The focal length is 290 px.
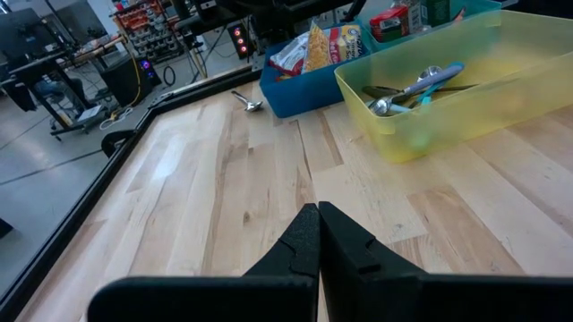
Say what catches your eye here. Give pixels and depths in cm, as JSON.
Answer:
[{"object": "loose spoon", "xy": [246, 101], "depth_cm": 59.6}]

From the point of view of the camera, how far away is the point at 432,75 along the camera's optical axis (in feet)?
1.298

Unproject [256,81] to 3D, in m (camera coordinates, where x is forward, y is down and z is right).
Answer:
(0.708, -0.201, -0.080)

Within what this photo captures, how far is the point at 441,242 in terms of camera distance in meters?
0.236

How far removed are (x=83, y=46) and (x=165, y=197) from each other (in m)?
4.705

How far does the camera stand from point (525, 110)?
0.310 metres

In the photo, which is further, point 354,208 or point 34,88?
point 34,88

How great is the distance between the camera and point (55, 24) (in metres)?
3.715

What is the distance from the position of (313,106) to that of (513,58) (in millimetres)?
302

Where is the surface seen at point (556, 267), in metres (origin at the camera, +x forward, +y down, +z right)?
(0.196, 0.071, 0.183)

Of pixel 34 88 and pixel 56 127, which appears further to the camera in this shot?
pixel 56 127

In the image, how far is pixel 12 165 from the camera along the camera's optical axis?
12.779 feet

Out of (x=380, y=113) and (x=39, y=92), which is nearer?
(x=380, y=113)

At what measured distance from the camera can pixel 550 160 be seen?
267 millimetres

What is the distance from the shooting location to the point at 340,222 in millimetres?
86

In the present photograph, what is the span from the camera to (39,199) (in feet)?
9.174

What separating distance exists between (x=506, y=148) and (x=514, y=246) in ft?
0.407

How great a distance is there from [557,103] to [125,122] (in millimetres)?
4222
